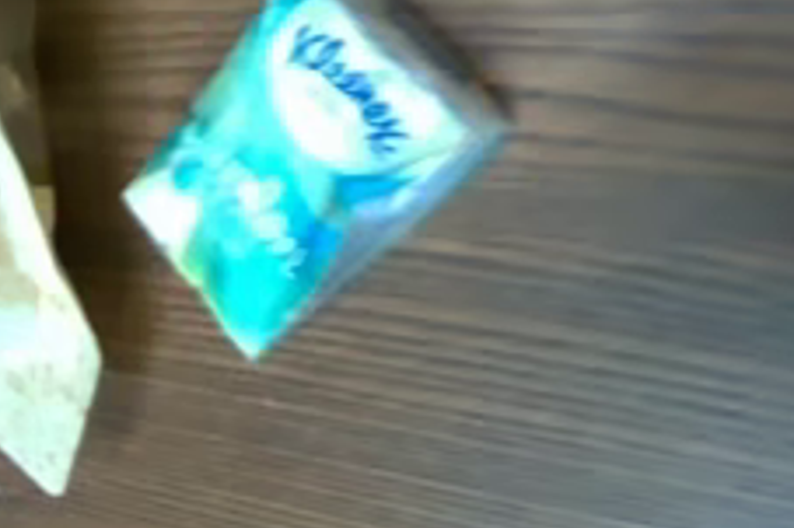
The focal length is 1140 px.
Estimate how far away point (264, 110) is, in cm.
22.8
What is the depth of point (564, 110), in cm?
23.0
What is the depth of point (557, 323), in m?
0.24
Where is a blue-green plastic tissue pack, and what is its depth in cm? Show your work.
Pixel: (341, 127)
Opposite edges: (219, 75), (387, 243)
Span in the image = √((387 − 219)² + (243 − 75)²) = 238 px
Real span ≈ 4.9 cm
Distance = focal length × real span ÷ span in the image = 1140 × 4.9 ÷ 238 = 23.5 cm
